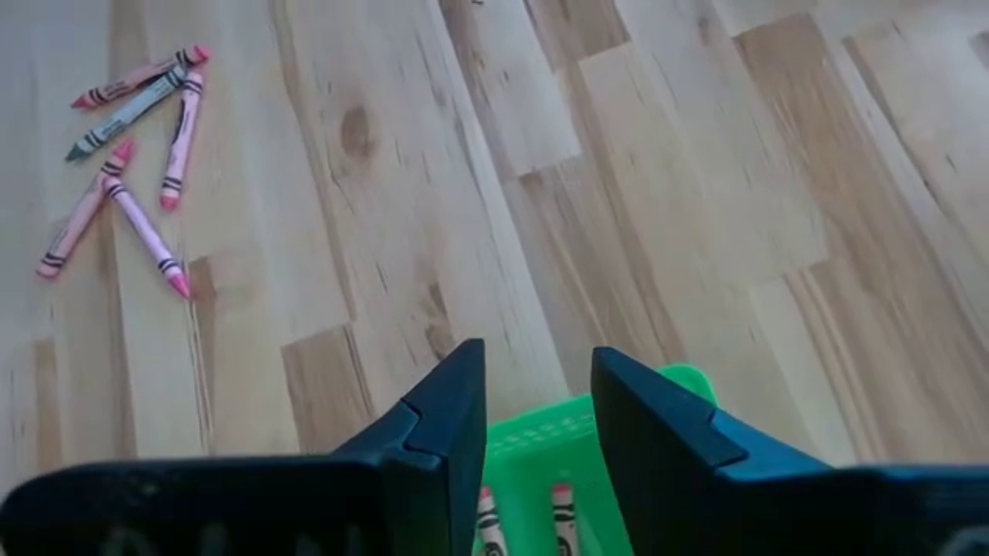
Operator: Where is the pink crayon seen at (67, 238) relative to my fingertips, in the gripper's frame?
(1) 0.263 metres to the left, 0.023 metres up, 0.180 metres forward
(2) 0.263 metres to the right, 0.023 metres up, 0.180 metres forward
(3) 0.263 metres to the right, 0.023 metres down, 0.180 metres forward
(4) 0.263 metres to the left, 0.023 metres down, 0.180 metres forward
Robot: 4
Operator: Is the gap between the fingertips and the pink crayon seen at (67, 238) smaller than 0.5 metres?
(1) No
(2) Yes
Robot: 2
